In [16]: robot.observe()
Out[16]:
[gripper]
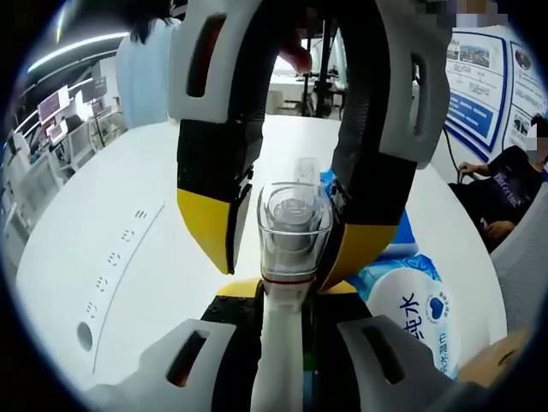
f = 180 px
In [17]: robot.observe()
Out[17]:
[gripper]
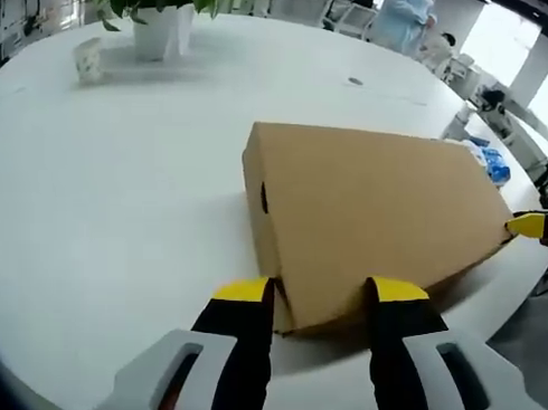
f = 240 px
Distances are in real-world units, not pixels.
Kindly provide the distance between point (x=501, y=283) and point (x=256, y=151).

40.1 centimetres

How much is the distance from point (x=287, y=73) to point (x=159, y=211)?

39.9 centimetres

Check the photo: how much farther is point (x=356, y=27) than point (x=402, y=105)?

157.1 centimetres

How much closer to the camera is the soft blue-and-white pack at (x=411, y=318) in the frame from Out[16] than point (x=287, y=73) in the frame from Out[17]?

38.7 centimetres

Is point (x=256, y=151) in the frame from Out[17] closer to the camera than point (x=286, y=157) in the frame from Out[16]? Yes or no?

yes

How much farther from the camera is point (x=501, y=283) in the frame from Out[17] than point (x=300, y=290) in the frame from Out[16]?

14.0 centimetres

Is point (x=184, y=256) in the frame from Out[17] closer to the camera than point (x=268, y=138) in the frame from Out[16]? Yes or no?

yes

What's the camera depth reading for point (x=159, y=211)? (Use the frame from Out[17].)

22.5 centimetres

